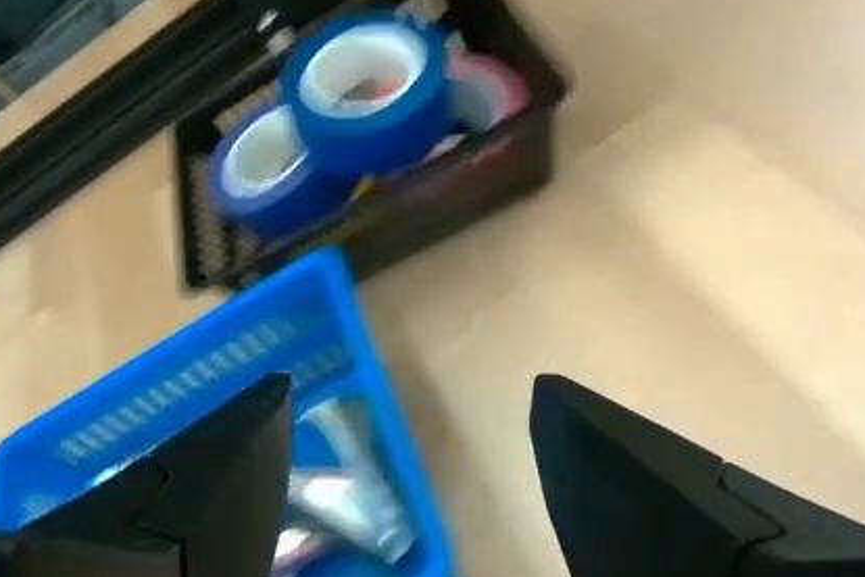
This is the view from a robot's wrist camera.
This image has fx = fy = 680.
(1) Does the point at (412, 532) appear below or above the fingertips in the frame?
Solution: In the frame, the point at (412, 532) is below the fingertips.
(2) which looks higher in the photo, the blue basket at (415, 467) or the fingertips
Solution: The fingertips are higher in the photo.
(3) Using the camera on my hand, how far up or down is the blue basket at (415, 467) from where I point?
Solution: Estimate: 0.048 meters down.
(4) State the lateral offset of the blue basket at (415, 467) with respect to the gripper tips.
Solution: 0.007 meters to the right.
